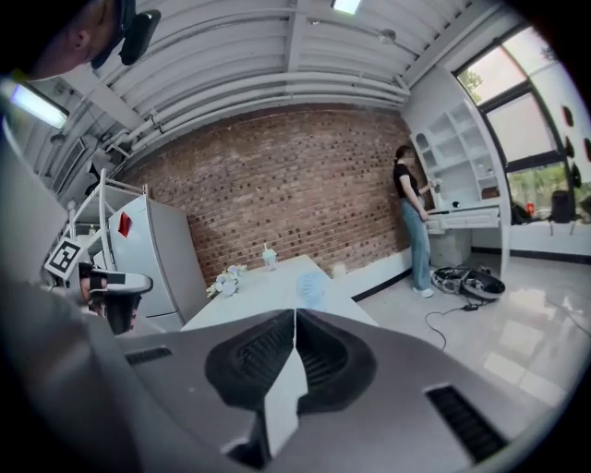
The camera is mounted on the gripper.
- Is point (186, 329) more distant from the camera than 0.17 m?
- Yes
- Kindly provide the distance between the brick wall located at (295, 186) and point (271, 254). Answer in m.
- Roughly 0.80 m
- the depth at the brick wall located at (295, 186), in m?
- Roughly 1.39 m
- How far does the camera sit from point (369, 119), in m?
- Roughly 1.51 m
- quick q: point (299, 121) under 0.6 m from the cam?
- No
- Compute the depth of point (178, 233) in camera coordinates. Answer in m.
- Roughly 1.01 m
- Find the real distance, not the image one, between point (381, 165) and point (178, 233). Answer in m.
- Roughly 2.37 m
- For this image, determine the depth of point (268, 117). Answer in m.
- Roughly 1.34 m
